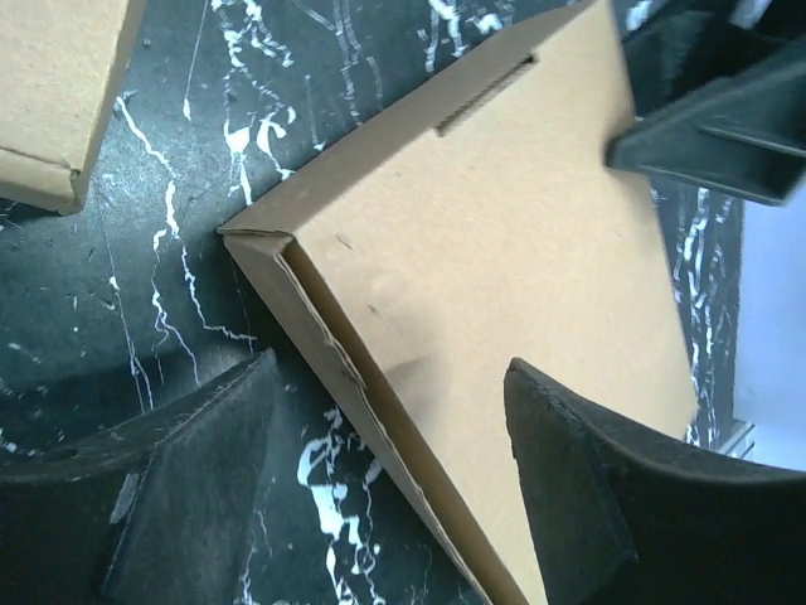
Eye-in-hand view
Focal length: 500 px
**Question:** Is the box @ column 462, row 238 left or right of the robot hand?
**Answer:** right

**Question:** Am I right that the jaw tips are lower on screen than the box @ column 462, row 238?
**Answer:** yes

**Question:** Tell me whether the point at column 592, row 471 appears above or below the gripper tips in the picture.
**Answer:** below

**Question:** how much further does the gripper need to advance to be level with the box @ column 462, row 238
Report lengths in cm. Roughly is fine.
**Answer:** 4

